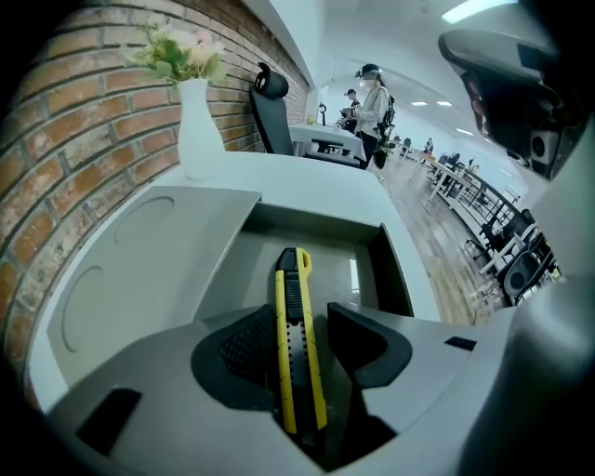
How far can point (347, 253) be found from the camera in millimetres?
152

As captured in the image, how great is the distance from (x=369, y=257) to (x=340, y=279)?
4.9 cm

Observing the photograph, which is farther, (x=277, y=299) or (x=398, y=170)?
(x=398, y=170)

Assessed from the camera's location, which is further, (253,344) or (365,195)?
(365,195)

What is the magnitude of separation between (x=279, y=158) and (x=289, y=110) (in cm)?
134.0

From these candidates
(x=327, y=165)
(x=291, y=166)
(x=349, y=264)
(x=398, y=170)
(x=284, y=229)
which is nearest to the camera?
(x=349, y=264)

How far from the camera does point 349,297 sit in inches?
4.70

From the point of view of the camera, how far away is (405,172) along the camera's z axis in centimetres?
326.3

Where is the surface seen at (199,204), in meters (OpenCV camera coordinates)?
(-0.096, -0.032, 0.119)

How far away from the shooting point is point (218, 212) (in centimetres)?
11.3

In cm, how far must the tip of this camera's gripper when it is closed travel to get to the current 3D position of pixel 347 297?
3.8

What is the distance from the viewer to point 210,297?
0.104 metres

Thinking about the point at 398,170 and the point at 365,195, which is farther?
the point at 398,170

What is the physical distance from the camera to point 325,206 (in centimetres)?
22.4

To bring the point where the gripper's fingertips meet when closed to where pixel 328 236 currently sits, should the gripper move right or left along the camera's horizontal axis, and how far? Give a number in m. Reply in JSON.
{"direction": "right", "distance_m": 0.028}

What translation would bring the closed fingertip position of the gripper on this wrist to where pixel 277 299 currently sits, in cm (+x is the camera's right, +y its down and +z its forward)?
(-2.5, -0.2, -0.1)

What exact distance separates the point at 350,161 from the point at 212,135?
19.99 inches

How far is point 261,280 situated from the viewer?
0.400ft

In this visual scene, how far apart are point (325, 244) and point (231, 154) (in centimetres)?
43.9

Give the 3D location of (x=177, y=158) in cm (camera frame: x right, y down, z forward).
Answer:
(-35.9, -23.6, 31.0)

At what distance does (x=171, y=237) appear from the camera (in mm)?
89

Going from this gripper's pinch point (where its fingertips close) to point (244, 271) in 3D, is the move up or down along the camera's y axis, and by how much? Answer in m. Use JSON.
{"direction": "up", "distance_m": 0.022}

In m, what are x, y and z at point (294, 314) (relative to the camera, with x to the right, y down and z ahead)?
(-0.003, 0.062, 0.104)

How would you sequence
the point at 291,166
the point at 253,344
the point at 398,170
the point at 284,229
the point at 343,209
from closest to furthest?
the point at 253,344
the point at 284,229
the point at 343,209
the point at 291,166
the point at 398,170

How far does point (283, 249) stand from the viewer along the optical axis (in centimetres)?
14.8

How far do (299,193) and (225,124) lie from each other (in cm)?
54.4

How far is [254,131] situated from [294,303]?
91.8 cm
